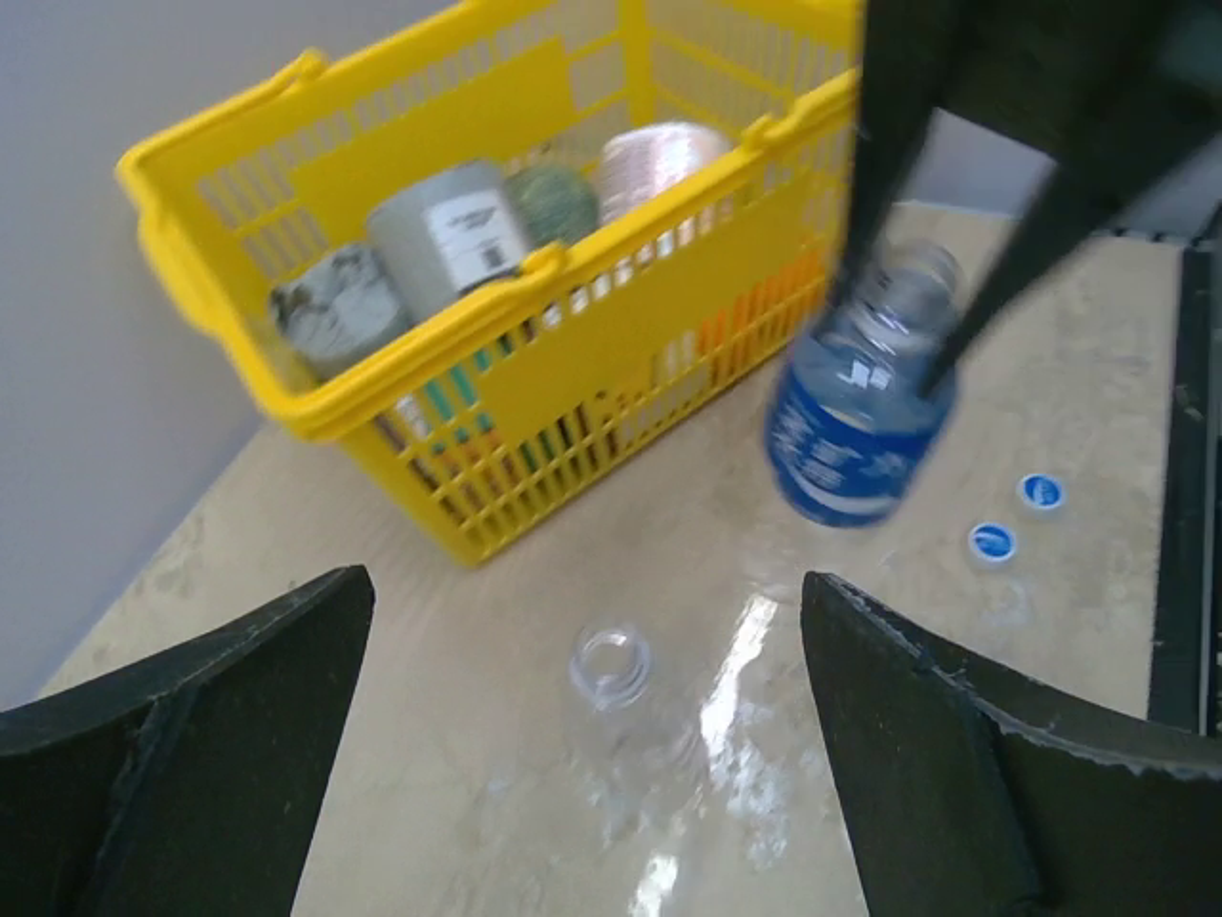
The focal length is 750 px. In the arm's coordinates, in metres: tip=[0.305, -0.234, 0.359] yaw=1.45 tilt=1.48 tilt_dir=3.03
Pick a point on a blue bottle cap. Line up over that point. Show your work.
Blue bottle cap: at (990, 543)
Where the gripper would land: (705, 862)
Offset right in the picture ≈ 0.205 m
Offset up in the picture ≈ 0.183 m
Picture right, in the arm's axes = (cos(yaw), sin(yaw)) = (cos(1.45), sin(1.45)) = (0.121, 0.993)
Picture up, in the arm's axes = (-sin(yaw), cos(yaw)) = (-0.993, 0.121)
Move = offset right · picture right + offset up · picture up = 0.205 · (0.121, 0.993) + 0.183 · (-0.993, 0.121) = (-0.157, 0.226) m
Goal = tip + move = (0.305, -0.234) + (-0.157, 0.226) = (0.148, -0.008) m
Distance to move = √((-0.157)² + 0.226²) = 0.275 m
Lined up before the move (within 0.02 m)? 0.275 ≥ 0.02, so no
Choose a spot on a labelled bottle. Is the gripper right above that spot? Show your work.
Labelled bottle: at (854, 428)
Where the gripper would land: (705, 862)
Offset right in the picture ≈ 0.075 m
Offset up in the picture ≈ 0.089 m
Picture right, in the arm's axes = (cos(yaw), sin(yaw)) = (cos(1.45), sin(1.45)) = (0.121, 0.993)
Picture up, in the arm's axes = (-sin(yaw), cos(yaw)) = (-0.993, 0.121)
Move = offset right · picture right + offset up · picture up = 0.075 · (0.121, 0.993) + 0.089 · (-0.993, 0.121) = (-0.079, 0.085) m
Goal = tip + move = (0.305, -0.234) + (-0.079, 0.085) = (0.226, -0.149) m
Distance to move = √((-0.079)² + 0.085²) = 0.116 m
Lined up (within 0.02 m)? 0.116 ≥ 0.02, so no
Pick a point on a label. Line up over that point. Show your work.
Label: at (472, 230)
Where the gripper would land: (705, 862)
Offset right in the picture ≈ -0.120 m
Offset up in the picture ≈ 0.368 m
Picture right, in the arm's axes = (cos(yaw), sin(yaw)) = (cos(1.45), sin(1.45)) = (0.121, 0.993)
Picture up, in the arm's axes = (-sin(yaw), cos(yaw)) = (-0.993, 0.121)
Move = offset right · picture right + offset up · picture up = -0.120 · (0.121, 0.993) + 0.368 · (-0.993, 0.121) = (-0.380, -0.075) m
Goal = tip + move = (0.305, -0.234) + (-0.380, -0.075) = (-0.075, -0.309) m
Distance to move = √((-0.380)² + (-0.075)²) = 0.387 m
Lined up before the move (within 0.02 m)? 0.387 ≥ 0.02, so no
